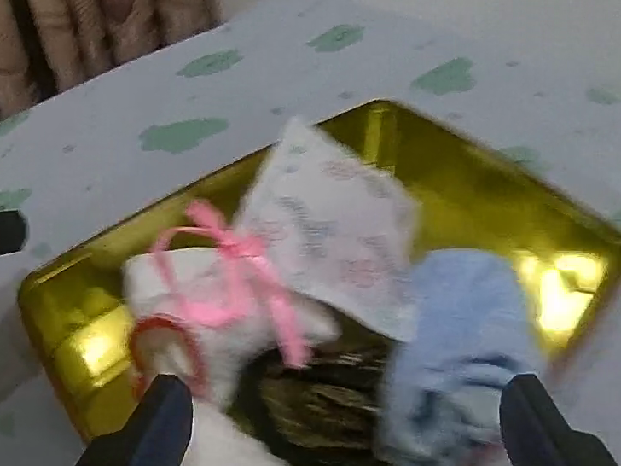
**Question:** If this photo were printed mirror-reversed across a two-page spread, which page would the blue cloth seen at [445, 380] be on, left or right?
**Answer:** left

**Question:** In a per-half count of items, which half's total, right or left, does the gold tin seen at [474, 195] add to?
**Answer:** right

